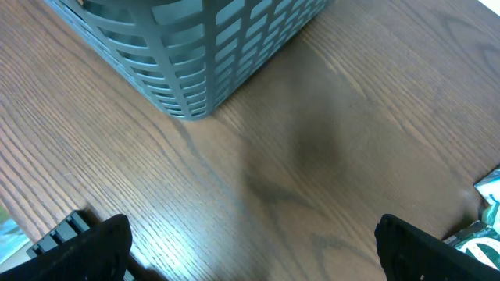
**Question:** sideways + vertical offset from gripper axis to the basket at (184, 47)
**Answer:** 4.1 cm left; 5.5 cm up

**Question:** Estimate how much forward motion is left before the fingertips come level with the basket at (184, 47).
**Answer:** 9.6 cm

